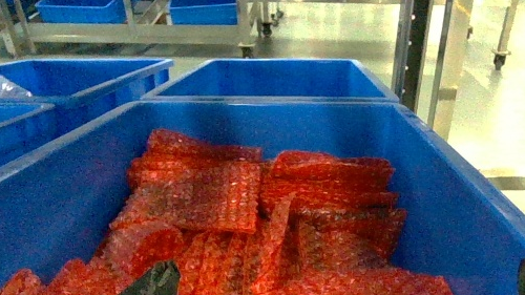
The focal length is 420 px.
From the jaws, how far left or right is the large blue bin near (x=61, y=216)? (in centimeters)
Something like 21.8 centimeters left.
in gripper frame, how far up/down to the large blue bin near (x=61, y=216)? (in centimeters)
You'd move 12.9 centimeters down.
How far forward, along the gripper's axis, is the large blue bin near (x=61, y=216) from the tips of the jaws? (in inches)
Approximately 8.2 inches.
